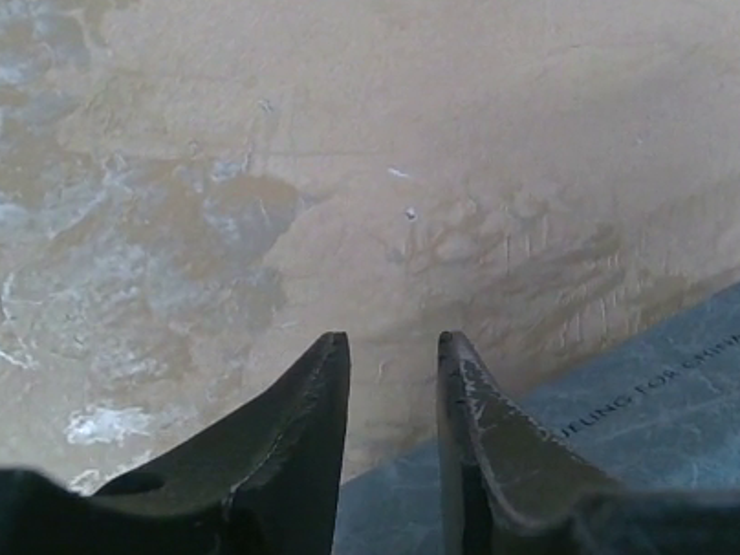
the spot at 696,348 z distance from camera = 17.3 centimeters.
lens-to-spot at 451,262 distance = 21.8 centimeters.
the spot at 140,250 camera range = 20.8 centimeters.
farther object (the spot at 565,222 | the spot at 250,466) = The spot at 565,222.
camera depth of the spot at 636,182 = 22.6 centimeters.
d(the spot at 140,250, the spot at 250,466) = 13.8 centimeters.
